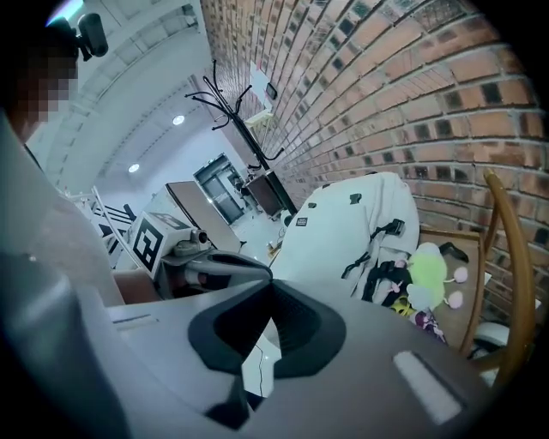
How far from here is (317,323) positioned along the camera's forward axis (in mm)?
51

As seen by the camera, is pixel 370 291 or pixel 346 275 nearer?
pixel 370 291

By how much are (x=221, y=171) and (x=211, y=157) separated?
76.0 centimetres

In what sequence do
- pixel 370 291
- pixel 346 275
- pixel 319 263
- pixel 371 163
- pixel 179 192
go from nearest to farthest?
pixel 370 291 < pixel 346 275 < pixel 319 263 < pixel 371 163 < pixel 179 192

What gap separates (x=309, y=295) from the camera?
73 mm

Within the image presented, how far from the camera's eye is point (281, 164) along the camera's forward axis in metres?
1.437

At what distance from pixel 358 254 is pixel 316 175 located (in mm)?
794

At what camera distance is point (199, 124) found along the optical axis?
4.339m

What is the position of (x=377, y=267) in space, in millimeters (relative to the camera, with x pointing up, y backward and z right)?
(-98, -200, 196)

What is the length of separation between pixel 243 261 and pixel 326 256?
0.194 m

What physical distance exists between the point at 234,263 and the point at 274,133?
121.4 cm

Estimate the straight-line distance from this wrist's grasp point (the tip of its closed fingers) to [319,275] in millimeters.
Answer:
207

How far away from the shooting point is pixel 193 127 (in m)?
4.311

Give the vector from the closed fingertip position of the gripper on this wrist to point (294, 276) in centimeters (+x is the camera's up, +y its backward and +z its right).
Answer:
(-10.0, -20.7, 6.0)

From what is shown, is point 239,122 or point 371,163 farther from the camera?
point 239,122

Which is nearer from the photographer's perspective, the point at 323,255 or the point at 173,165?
the point at 323,255

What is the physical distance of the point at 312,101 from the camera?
46.6cm

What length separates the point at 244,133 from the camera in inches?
25.38

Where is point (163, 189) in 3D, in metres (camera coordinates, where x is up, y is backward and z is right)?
(0.429, -1.655, -1.751)

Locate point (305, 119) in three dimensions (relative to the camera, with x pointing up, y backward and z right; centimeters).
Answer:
(53.3, -59.9, 17.3)

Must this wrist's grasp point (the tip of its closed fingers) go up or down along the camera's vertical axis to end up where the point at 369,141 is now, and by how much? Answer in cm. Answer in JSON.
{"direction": "up", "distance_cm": 33.6}

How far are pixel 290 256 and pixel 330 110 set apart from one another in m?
0.601

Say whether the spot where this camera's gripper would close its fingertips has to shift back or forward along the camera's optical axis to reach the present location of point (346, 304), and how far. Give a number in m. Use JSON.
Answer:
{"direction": "back", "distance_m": 0.048}

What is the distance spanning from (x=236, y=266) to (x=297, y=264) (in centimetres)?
22.3

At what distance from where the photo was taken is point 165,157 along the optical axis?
14.154ft

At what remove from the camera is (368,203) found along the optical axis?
0.821ft

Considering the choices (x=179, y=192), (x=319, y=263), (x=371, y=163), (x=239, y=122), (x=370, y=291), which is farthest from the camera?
(x=179, y=192)
